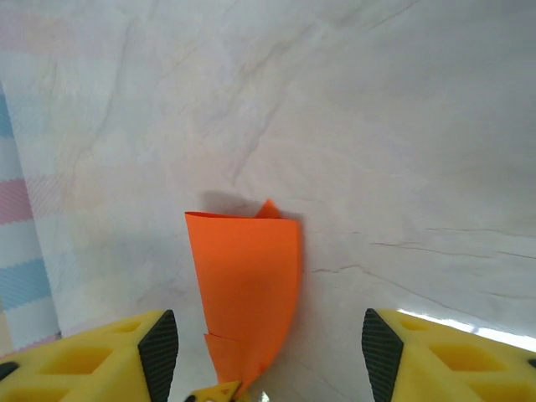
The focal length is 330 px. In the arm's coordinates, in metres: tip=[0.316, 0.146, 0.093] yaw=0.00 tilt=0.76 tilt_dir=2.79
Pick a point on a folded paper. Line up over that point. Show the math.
Folded paper: at (247, 285)
Going straight down, the gripper lands at: (389, 246)
Gap right in the image: about -0.091 m
Gap up in the image: about -0.047 m
Image right, in the arm's axes = (cos(yaw), sin(yaw)) = (cos(0.00), sin(0.00)) = (1.000, 0.000)
Image up, in the arm's axes = (-sin(yaw), cos(yaw)) = (0.000, 1.000)
Move = gap right * image right + gap up * image up = -0.091 * (1.000, 0.000) + (-0.047) * (0.000, 1.000) = (-0.091, -0.047) m
New position = tip + move = (0.316, 0.146) + (-0.091, -0.047) = (0.225, 0.099) m
Distance to move = sqrt((-0.091)^2 + (-0.047)^2) = 0.102 m
Lined up before moving (within 0.02 m)? 0.102 >= 0.02, so no
